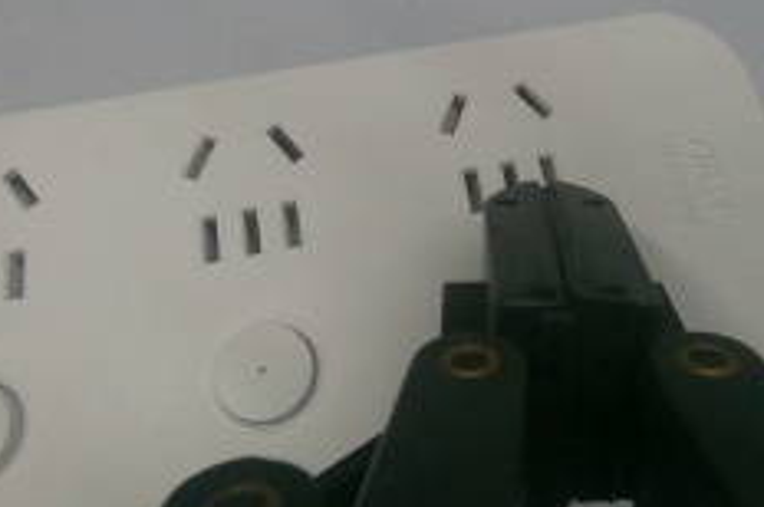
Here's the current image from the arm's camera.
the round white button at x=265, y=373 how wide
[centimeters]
Around 1.4 centimeters across.
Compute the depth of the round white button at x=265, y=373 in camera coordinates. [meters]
About 0.102 meters.
